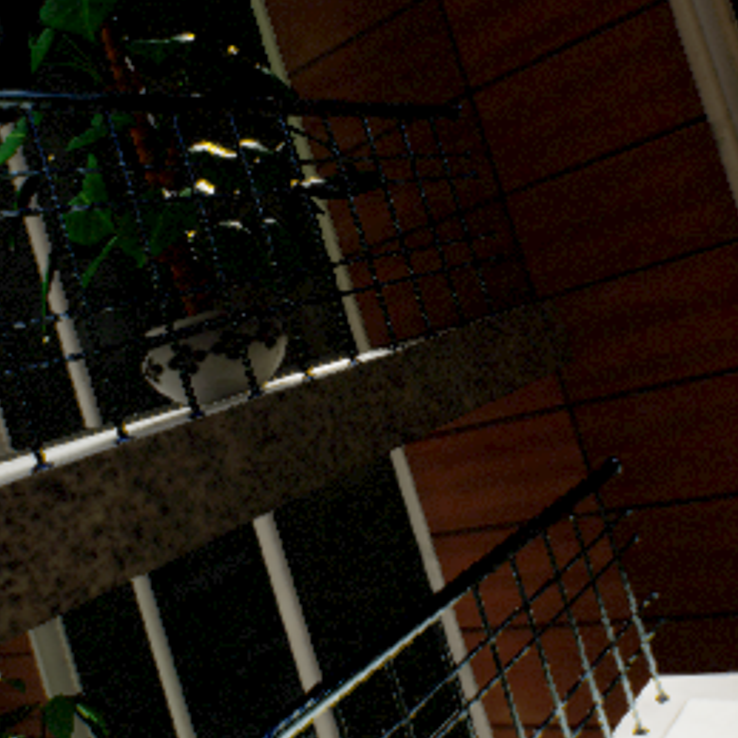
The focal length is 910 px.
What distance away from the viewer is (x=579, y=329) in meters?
4.02

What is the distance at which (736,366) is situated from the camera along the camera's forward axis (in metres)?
3.64

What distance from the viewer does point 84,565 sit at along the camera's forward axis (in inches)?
82.1

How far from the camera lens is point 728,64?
3503 mm

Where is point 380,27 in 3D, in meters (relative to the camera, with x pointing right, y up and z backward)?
(0.06, 1.67, -4.29)

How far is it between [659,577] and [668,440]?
24.7 inches

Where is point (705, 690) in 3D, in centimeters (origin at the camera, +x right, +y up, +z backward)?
(141, -132, -389)

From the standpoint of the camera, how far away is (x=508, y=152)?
4.03 m

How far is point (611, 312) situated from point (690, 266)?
40 cm

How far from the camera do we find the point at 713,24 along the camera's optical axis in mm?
3491

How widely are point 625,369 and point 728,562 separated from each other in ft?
2.96

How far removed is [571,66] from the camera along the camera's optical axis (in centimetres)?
377

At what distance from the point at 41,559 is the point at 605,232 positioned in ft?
8.86

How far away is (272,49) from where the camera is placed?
4687mm

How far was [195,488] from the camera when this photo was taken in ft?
7.73

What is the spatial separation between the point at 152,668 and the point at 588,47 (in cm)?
525

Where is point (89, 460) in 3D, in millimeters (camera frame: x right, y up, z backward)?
(-636, -197, -2146)

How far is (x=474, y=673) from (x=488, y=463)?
1.14m
